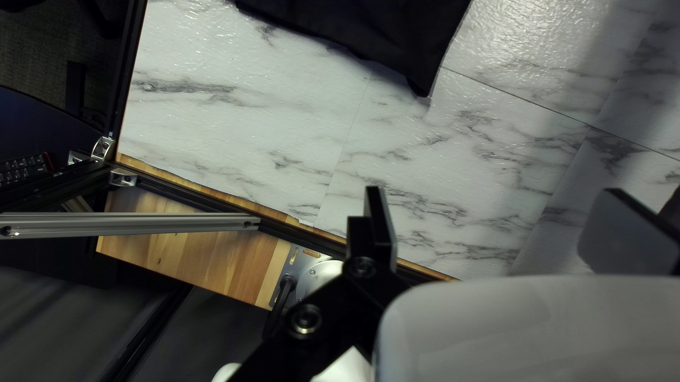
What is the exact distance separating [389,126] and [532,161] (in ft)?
0.686

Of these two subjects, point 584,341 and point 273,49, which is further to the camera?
point 273,49

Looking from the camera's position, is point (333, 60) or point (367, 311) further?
point (333, 60)

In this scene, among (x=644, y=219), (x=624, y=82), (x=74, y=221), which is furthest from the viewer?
(x=624, y=82)

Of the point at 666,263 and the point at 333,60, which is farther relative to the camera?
the point at 333,60

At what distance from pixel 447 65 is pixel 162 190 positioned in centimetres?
43.9

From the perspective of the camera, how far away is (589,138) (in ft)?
1.690

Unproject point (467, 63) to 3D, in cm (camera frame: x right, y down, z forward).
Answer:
(18.3, -17.2, 49.4)

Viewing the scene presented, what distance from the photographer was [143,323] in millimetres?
939

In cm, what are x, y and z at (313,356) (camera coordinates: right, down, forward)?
(-0.4, 4.0, 9.2)

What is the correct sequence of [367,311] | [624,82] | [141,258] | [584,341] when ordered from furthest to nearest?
1. [141,258]
2. [624,82]
3. [367,311]
4. [584,341]

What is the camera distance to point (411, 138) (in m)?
0.525

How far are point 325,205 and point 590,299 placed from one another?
48.8 cm

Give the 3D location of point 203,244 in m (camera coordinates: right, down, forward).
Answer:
(-0.199, 0.081, 0.592)

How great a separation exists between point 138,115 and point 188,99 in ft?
0.256

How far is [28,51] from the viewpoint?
137.2cm

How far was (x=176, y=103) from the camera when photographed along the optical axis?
523 mm

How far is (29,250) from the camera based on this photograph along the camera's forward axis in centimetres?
83.2

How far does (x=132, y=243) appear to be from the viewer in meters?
0.597

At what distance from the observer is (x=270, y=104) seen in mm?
518

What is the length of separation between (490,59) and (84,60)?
1451 millimetres

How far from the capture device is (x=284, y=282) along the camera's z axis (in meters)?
0.598

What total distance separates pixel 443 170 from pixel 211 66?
355mm
